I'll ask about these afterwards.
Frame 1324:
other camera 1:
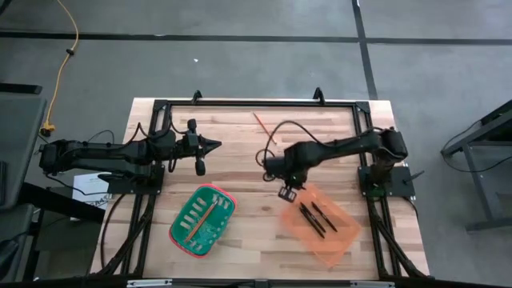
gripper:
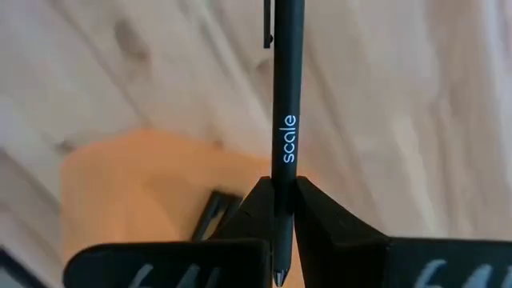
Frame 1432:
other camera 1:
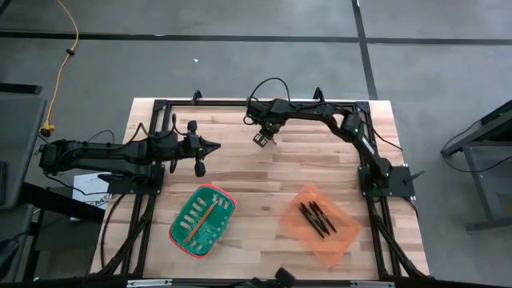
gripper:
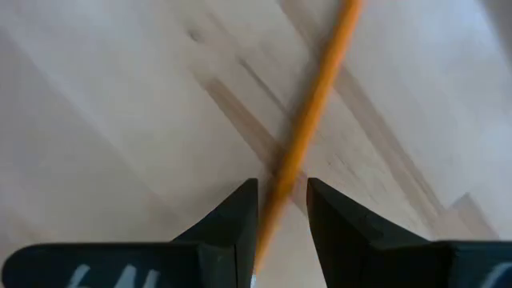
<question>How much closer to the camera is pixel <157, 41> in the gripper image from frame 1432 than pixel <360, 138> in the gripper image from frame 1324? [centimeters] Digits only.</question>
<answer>11.6</answer>
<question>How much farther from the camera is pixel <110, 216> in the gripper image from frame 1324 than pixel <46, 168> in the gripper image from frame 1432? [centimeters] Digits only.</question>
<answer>15.0</answer>
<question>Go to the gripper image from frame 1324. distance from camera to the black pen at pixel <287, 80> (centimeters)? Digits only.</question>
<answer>8.6</answer>
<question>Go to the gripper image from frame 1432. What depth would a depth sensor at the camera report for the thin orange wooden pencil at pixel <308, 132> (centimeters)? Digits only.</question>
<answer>11.1</answer>
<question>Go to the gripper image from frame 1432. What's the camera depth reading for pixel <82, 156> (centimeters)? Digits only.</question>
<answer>10.4</answer>
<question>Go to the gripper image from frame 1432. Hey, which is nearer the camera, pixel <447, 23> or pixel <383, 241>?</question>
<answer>pixel <383, 241></answer>
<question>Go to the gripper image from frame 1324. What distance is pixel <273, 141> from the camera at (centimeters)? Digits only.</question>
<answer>9.5</answer>
